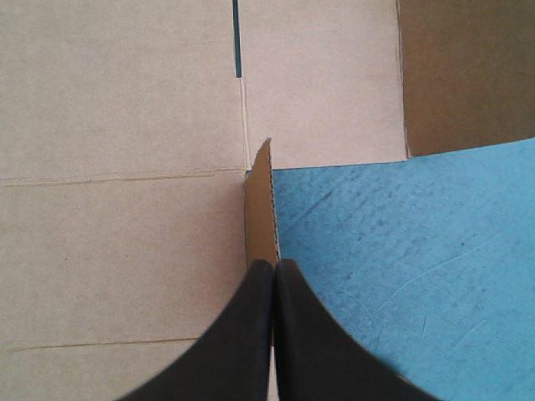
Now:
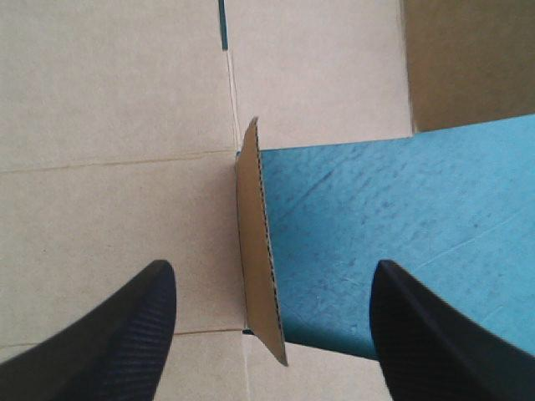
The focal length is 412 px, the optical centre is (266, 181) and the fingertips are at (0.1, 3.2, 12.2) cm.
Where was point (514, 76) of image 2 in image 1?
[498, 106]
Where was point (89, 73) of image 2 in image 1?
[113, 96]
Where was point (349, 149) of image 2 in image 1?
[349, 171]
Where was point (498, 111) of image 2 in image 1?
[483, 138]
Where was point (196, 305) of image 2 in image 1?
[205, 312]
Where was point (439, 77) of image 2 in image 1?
[431, 106]
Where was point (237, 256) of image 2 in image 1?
[244, 268]
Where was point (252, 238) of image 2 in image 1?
[260, 247]
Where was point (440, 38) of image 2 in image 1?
[433, 71]
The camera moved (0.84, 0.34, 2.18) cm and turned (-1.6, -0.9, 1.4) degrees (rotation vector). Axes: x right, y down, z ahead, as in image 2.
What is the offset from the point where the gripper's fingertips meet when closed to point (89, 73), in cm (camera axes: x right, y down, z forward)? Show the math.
In image 1: (113, 96)
Lens distortion: small
With the camera's turn undone = (113, 96) rotated by (1.6, 0.9, -1.4) degrees = (117, 88)
Shift in x = 117 - 89 = 28 px
Pixels from centre = 117 - 266 = -149 px
Depth = (focal length * move right - pixels from centre * move ahead) / shift = (412 * 0.84 - (-149) * 2.18) / 28 = (346.08 - (-324.82)) / 28 = 670.9 / 28 = 24.0 cm
Right of the camera = (x - centre x) * depth / focal length = (89 - 266) * 24.0 / 412 = -10.3 cm
Down from the camera = (y - centre y) * depth / focal length = (73 - 181) * 24.0 / 412 = -6.3 cm
From the fingertips = (right, down, depth) - fingertips = (-10.3, -6.3, 24.0) - (0.1, 3.2, 12.2) = (-10.4, -9.5, 11.8) cm
Would closing now pinch that exact spot? no
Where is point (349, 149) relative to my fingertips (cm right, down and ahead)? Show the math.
In image 1: (349, 171)
Lens distortion: small
With the camera's turn undone = (349, 171) rotated by (1.6, 0.9, -1.4) degrees = (355, 157)
Shift in y = 157 - 149 = 8 px, too small to triangulate
Depth ≈ 24.1 cm
Right of the camera = (x - centre x) * depth / focal length = (349 - 266) * 24.1 / 412 = 4.9 cm
Down from the camera = (y - centre y) * depth / focal length = (149 - 181) * 24.1 / 412 = -1.9 cm
From the fingertips = (right, down, depth) - fingertips = (4.9, -1.9, 24.1) - (0.1, 3.2, 12.2) = (4.8, -5.1, 11.9) cm
Would closing now pinch that exact spot? no
